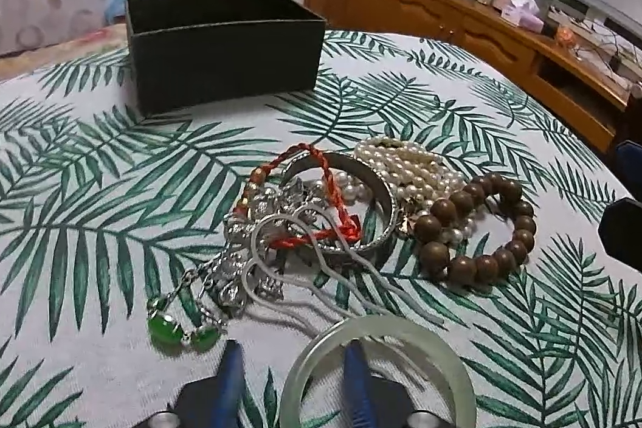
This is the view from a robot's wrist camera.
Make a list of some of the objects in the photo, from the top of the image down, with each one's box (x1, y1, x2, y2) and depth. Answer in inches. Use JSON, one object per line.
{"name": "white pearl necklace", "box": [334, 136, 486, 245], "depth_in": 7.5}
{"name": "red string bracelet", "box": [233, 143, 361, 249], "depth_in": 6.3}
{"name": "silver bangle", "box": [281, 152, 401, 264], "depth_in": 7.1}
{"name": "brown wooden bead bracelet", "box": [411, 173, 537, 287], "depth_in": 6.2}

